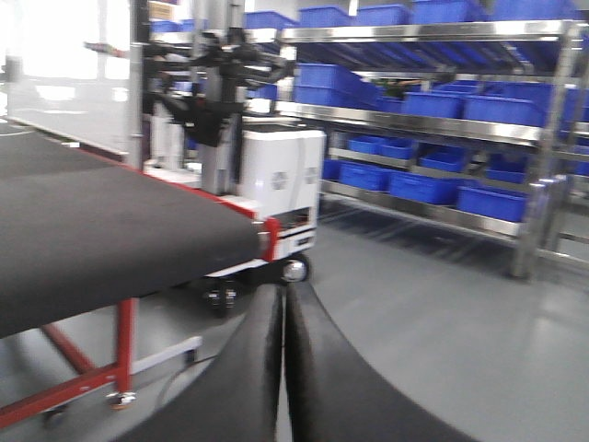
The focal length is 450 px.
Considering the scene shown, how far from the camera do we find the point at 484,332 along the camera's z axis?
6.918ft

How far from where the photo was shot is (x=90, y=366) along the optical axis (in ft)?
4.836

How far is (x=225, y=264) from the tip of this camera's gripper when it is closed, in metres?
0.739

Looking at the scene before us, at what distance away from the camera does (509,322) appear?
7.324 ft

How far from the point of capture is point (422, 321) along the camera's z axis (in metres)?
2.165

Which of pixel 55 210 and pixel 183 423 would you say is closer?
pixel 183 423

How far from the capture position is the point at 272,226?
935 mm

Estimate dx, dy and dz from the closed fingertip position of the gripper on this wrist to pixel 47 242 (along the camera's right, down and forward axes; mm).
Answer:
(-356, 32, 562)

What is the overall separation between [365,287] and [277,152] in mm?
959

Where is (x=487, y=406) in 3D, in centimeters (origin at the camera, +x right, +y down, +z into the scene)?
(70.2, 71.9, 160.3)

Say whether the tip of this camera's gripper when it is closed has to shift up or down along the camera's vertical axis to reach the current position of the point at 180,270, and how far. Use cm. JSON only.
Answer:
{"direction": "down", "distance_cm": 8.4}

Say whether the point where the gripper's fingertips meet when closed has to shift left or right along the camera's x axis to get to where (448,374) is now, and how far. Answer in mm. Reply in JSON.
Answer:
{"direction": "right", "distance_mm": 627}

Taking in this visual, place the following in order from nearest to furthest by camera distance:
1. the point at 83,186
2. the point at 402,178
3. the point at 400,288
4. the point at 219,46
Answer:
the point at 83,186
the point at 219,46
the point at 400,288
the point at 402,178

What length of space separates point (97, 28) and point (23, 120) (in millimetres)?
784

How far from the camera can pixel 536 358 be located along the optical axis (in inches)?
76.14

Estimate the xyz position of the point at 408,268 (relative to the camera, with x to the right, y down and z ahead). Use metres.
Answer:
(0.755, 0.418, 2.820)

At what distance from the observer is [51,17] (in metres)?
1.635

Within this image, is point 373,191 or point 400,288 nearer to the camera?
point 400,288

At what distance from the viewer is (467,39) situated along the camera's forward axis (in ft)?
8.968

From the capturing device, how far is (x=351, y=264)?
2.807 meters

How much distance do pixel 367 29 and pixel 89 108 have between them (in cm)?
219.6

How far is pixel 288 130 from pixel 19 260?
1.607m

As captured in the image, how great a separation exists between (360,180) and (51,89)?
220.8 cm

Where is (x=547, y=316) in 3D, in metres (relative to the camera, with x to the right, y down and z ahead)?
(1.325, 0.587, 2.332)

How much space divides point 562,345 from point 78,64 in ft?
7.497

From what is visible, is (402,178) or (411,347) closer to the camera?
(411,347)

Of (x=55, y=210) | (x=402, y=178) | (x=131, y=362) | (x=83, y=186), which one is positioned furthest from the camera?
(x=402, y=178)
